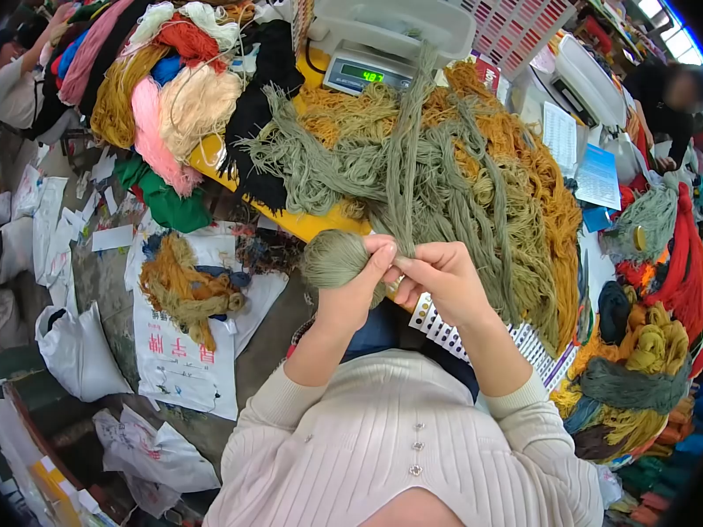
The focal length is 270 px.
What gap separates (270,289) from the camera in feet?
3.266

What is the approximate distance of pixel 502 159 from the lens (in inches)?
14.57

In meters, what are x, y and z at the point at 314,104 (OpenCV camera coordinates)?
(-0.063, -0.281, 0.416)

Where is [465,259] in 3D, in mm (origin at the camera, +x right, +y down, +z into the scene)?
(104, -3, 234)

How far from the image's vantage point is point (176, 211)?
0.612 metres

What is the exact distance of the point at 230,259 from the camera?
3.234 feet

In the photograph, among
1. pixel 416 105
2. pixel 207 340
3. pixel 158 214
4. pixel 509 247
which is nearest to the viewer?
pixel 416 105

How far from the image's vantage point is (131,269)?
950mm

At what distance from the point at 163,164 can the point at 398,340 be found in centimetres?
60.8

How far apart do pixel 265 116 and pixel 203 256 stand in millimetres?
761

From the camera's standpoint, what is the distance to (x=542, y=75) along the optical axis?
1.534 ft

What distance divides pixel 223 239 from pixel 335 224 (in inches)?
28.59

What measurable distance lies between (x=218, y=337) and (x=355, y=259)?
962 millimetres

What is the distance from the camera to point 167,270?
89.1 centimetres

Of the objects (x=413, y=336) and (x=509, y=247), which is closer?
(x=509, y=247)

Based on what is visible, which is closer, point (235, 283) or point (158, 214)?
point (158, 214)

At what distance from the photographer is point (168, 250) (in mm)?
949

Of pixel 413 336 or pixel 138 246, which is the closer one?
pixel 413 336

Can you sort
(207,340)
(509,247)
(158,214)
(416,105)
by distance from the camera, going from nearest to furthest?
(416,105) < (509,247) < (158,214) < (207,340)

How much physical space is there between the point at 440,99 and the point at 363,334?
0.438 meters

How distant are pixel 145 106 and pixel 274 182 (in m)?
0.284

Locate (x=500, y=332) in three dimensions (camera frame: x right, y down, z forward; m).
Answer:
(0.154, 0.071, 0.242)

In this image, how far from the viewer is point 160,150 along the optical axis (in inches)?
14.72
